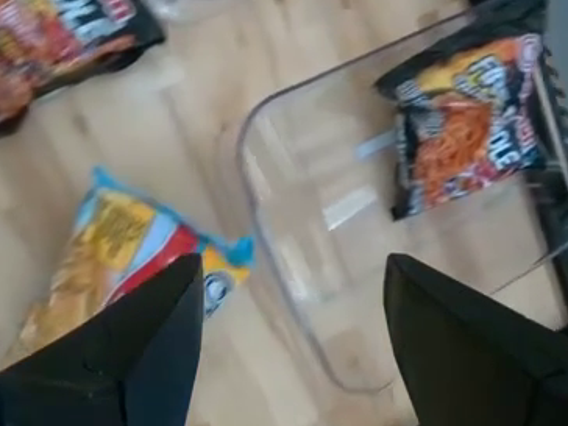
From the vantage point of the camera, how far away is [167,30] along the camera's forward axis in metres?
0.324

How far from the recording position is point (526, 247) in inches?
17.90

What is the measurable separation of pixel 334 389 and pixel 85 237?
0.232m

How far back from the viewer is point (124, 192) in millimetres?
282

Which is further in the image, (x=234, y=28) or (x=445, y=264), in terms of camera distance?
(x=445, y=264)

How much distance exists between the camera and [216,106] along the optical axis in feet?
1.123

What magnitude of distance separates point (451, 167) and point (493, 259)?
131 mm

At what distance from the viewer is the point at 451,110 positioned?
337mm

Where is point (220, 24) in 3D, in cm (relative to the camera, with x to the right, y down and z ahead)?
(-4.3, -12.8, 33.6)

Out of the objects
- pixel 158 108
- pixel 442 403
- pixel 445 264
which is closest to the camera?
pixel 442 403

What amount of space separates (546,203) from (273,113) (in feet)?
0.817

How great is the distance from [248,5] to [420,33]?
138mm

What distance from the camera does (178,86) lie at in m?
0.331

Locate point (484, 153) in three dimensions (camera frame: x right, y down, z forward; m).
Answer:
(0.136, -0.041, 0.354)

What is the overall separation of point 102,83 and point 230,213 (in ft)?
0.398

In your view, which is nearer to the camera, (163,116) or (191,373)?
(191,373)

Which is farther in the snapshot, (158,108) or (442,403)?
(158,108)

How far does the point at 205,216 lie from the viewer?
34.9 centimetres

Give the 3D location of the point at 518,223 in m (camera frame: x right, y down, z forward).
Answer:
(0.200, 0.009, 0.447)

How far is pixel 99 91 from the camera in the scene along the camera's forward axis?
0.314 metres

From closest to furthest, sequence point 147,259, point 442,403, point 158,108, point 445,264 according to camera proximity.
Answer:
1. point 442,403
2. point 147,259
3. point 158,108
4. point 445,264

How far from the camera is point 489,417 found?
71mm

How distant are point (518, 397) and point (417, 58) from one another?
30.1cm
